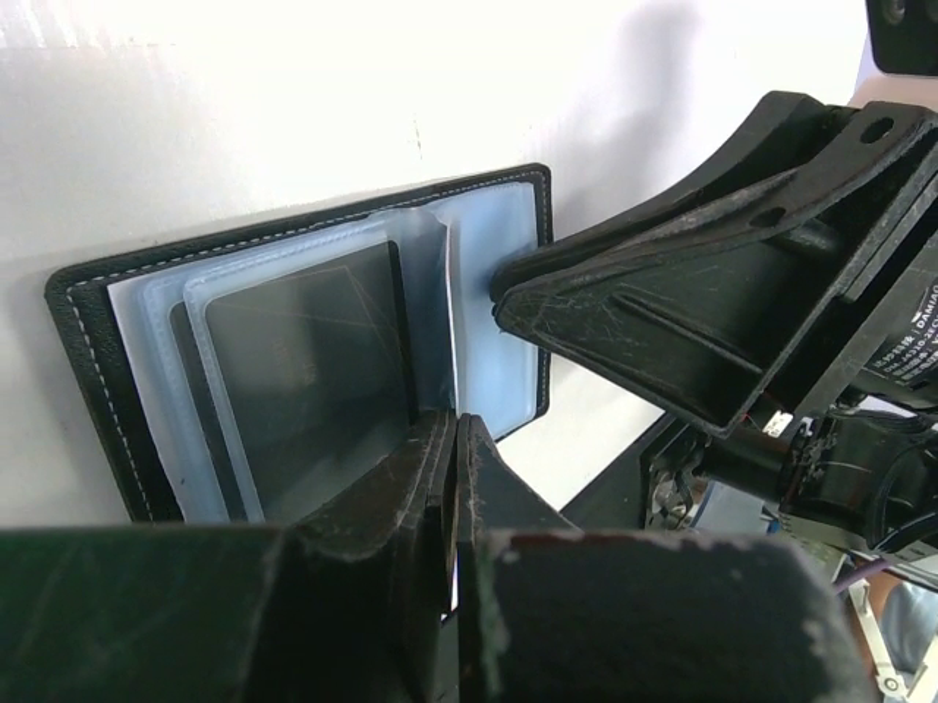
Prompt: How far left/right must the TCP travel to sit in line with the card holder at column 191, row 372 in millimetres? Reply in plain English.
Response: 56 mm to the left or so.

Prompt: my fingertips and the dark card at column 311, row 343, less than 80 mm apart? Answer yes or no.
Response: yes

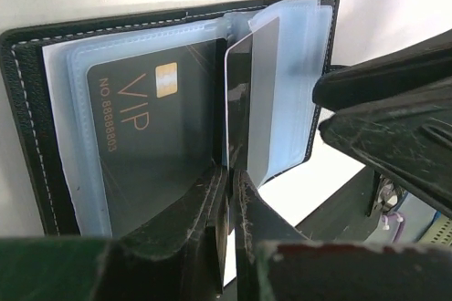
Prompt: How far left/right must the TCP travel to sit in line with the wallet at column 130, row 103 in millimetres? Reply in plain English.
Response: 30 mm to the left or so.

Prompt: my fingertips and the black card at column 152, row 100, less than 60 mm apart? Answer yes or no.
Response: yes

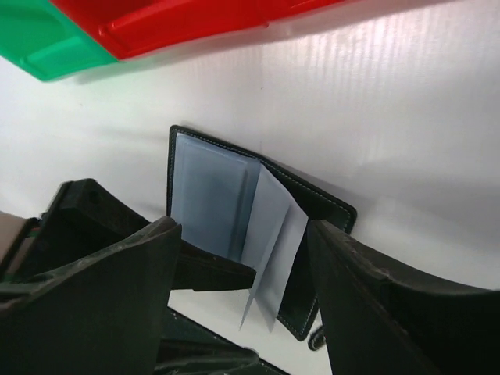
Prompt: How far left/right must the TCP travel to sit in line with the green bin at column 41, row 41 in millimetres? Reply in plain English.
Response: 181 mm to the left or so.

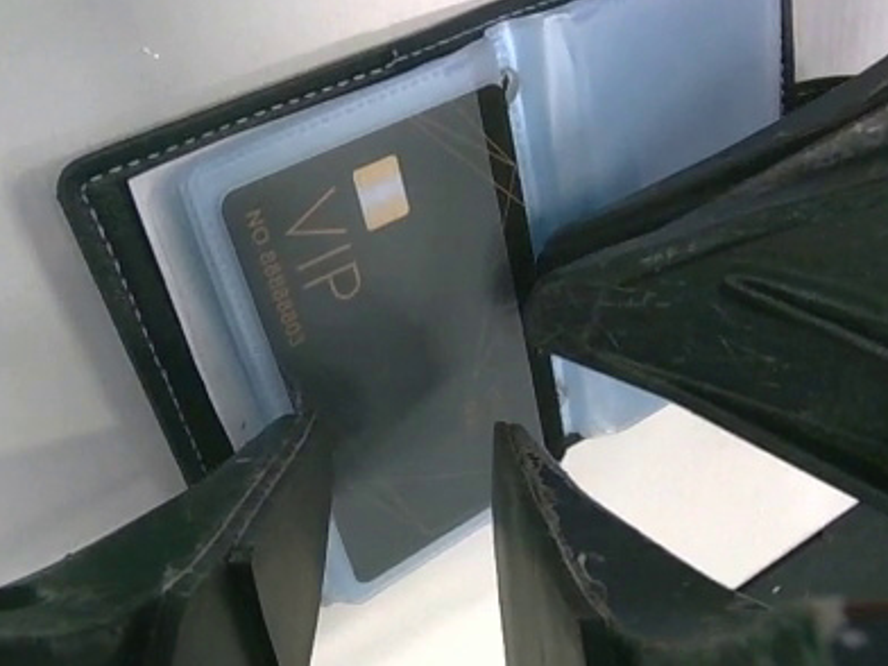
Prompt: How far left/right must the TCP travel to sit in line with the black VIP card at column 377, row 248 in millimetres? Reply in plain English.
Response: 6 mm to the left or so.

